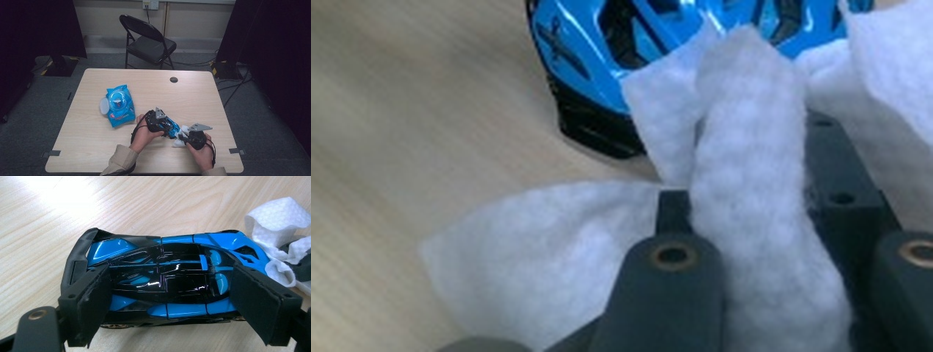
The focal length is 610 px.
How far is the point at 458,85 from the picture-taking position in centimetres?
14.5

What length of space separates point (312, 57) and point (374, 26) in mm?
16

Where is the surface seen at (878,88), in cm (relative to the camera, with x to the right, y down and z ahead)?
(3.6, -1.2, 8.1)

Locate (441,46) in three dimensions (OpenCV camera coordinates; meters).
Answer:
(-0.042, -0.032, 0.151)

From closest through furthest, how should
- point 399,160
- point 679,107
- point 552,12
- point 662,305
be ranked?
point 662,305 < point 679,107 < point 552,12 < point 399,160

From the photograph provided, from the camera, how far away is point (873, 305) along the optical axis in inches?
2.70

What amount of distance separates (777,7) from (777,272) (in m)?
0.06

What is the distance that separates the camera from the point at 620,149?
0.12m

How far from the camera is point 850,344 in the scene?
7.1cm

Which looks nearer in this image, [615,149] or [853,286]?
[853,286]

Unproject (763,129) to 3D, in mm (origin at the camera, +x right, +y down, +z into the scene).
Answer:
(18, -6, 77)

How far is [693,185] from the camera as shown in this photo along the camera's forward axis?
3.11 inches

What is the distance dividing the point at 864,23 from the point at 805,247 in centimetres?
3.9

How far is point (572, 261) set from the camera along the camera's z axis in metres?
0.09

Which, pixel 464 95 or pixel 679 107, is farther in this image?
pixel 464 95

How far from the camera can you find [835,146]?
8.1cm

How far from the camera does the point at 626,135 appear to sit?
10.6 cm

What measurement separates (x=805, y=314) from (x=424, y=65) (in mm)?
113

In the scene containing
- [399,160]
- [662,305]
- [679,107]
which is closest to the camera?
[662,305]

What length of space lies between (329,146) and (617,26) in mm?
74

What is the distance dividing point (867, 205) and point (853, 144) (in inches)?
0.74

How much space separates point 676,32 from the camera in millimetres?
111

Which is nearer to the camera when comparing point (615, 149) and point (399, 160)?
point (615, 149)
